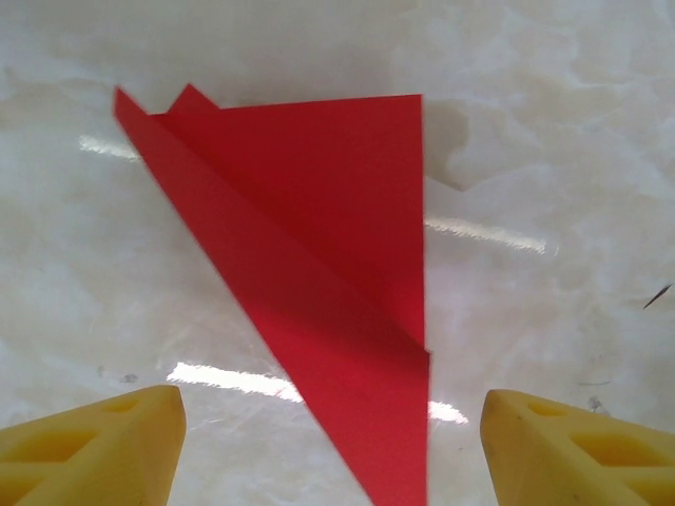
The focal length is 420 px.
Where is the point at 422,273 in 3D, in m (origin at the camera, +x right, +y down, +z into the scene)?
(0.032, 0.006, 0.144)

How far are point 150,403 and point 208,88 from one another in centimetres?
9.5

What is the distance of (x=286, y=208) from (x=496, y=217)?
7.3cm

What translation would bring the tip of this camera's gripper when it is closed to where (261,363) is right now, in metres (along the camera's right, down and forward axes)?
(-0.026, 0.004, 0.055)

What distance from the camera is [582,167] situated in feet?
0.472

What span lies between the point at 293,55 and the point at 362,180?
0.044 metres

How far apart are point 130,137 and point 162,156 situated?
0.012 m

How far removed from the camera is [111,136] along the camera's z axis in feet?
0.425

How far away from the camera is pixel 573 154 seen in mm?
143

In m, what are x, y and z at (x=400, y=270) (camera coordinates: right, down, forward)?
(0.024, 0.005, 0.143)

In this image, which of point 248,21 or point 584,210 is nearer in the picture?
point 248,21

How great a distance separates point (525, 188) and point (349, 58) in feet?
0.244

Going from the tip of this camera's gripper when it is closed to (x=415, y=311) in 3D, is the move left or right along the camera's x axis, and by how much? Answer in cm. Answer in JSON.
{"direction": "right", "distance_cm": 2.9}

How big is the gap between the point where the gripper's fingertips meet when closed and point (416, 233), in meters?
0.069

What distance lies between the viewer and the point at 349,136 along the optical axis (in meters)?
0.133

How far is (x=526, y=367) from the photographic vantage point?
0.518 ft

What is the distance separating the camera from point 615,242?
151mm

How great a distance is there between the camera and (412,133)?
0.439 ft

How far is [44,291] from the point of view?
0.138 m

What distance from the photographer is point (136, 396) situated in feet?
0.274

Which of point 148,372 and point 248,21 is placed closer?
point 248,21

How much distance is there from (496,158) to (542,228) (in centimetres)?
3.1

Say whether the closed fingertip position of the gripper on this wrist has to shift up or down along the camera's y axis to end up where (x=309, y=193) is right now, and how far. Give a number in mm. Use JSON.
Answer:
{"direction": "up", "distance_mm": 55}

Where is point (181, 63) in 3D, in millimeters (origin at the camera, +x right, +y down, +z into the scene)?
(-46, -59, 127)
